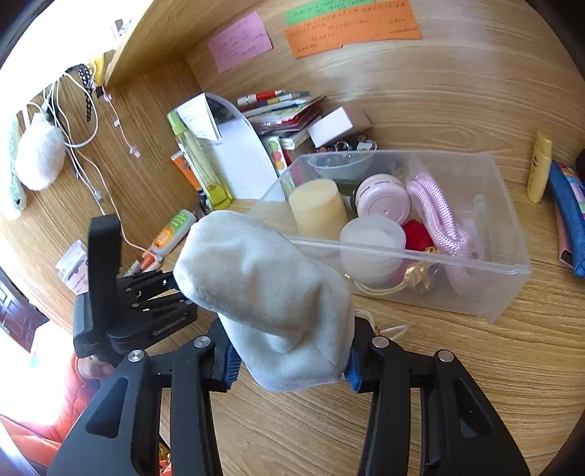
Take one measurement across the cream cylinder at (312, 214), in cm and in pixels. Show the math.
Physical span ≈ 5.2 cm
Edges: (295, 220), (343, 204)
Apparent span = √((343 - 295)² + (220 - 204)²) = 51 px
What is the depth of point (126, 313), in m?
0.144
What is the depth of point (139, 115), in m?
0.325
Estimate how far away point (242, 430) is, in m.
0.142
